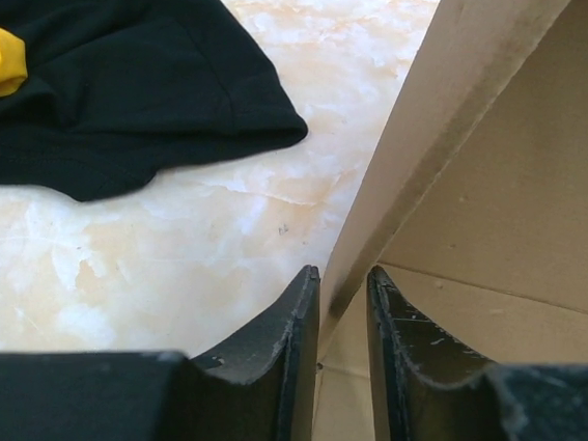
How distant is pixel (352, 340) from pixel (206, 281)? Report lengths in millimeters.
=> Around 72 millimeters.
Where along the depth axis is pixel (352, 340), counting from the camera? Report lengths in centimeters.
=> Somewhere near 20.7 centimeters.
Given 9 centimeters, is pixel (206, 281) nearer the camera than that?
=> nope
